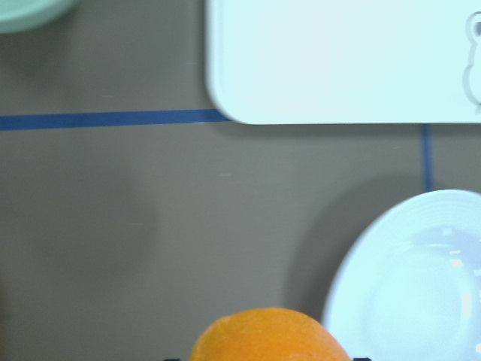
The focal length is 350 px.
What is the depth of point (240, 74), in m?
0.276
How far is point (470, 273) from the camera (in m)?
0.308
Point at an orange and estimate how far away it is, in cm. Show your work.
Location: (261, 334)
Edges: (202, 334), (330, 334)
Size in pixels = 330 − 202 = 128 px
True size ≈ 5.5 cm
Distance from the camera = focal length × true size ÷ size in pixels = 350 × 5.5 ÷ 128 = 15.0 cm
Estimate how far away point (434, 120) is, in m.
0.314
